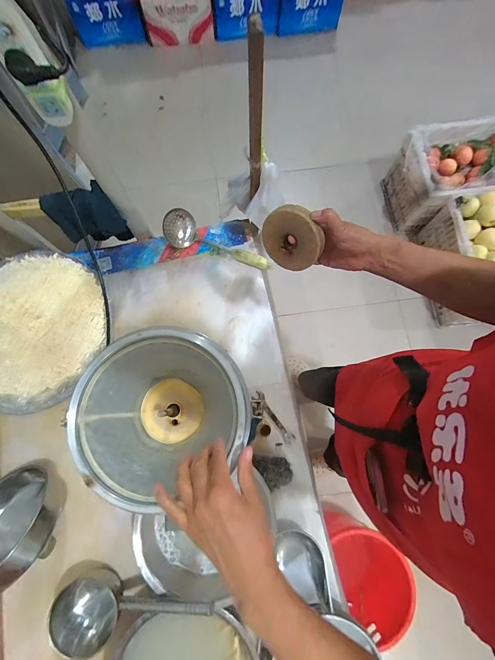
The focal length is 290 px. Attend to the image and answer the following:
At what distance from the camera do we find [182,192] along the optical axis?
1.581 meters

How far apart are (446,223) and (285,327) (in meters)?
0.852

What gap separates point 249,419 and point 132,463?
0.176m

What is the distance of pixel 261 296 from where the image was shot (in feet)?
2.845

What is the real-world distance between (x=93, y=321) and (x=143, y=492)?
0.496 metres

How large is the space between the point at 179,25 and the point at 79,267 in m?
1.788

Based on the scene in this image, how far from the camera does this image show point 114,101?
1.576 m

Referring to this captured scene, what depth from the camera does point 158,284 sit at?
0.877 meters

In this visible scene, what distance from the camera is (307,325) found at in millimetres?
1353

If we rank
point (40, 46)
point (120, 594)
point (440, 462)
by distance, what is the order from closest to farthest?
point (440, 462) → point (40, 46) → point (120, 594)

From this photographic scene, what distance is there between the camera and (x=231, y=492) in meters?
0.309

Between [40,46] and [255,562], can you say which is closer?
[255,562]

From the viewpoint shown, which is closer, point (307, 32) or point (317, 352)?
point (317, 352)

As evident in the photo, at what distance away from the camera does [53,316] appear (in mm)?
688

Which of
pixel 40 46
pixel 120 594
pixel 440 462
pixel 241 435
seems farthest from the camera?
pixel 120 594

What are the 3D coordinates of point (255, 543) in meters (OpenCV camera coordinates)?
(0.008, 0.211, 0.287)

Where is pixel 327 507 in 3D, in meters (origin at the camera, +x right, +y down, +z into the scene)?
(0.331, 0.735, 1.208)

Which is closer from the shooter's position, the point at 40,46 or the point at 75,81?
the point at 40,46

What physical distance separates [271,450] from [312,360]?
0.642 meters

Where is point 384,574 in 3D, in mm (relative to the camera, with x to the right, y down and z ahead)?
(502, 895, 1065)

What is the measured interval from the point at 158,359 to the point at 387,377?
1.265 feet

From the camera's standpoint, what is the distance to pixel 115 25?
166.8 centimetres

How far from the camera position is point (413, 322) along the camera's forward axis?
1381 mm
